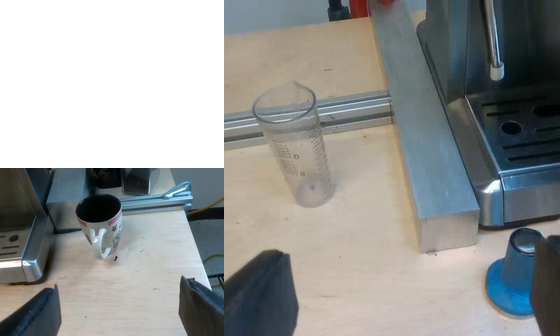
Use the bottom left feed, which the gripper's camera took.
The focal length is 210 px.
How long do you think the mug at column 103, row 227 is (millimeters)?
118mm or so.
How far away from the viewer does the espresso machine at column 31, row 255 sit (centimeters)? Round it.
38cm.
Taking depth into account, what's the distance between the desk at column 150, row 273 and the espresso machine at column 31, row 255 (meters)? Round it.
They're about 0.22m apart.
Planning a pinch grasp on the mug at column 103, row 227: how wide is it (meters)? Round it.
It measures about 0.07m.
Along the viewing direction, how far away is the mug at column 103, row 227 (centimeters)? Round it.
36cm from the camera.
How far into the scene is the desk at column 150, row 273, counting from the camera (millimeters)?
403mm or so.
